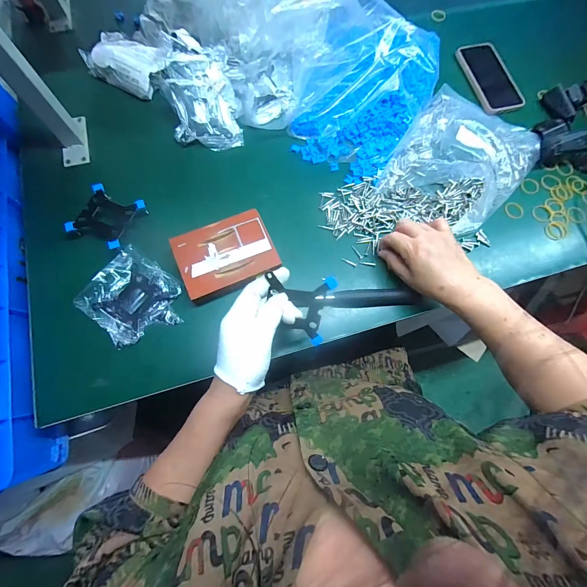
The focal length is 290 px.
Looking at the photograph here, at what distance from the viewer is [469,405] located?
1.11m

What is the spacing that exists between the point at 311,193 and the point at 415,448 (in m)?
0.39

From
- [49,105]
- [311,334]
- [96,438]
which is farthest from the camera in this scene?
[96,438]

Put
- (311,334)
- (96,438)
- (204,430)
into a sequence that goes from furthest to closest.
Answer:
(96,438) → (311,334) → (204,430)

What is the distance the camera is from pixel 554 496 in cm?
19.7

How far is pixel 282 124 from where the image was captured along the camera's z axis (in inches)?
20.14

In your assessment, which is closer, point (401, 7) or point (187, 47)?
point (187, 47)

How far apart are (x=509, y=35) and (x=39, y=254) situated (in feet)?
3.88

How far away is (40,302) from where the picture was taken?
0.42m

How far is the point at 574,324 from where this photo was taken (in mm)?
1238

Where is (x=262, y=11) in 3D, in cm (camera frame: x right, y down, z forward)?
(-5.6, -51.6, 53.0)

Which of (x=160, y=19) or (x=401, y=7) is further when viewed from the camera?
(x=401, y=7)

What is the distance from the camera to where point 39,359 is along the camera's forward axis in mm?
403

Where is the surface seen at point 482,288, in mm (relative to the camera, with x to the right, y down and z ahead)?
(235, -6, 361)

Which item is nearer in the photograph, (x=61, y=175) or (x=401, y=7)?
(x=61, y=175)

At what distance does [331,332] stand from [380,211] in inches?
8.54

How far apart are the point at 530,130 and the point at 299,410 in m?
0.64

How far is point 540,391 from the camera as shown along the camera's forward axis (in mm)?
341

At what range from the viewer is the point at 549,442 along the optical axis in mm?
268

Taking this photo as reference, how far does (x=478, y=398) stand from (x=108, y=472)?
1.22m

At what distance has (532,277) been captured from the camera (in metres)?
0.46

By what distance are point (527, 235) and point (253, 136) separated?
0.49 meters

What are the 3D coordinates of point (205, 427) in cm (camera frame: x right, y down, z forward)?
(-9.6, 14.7, 31.7)
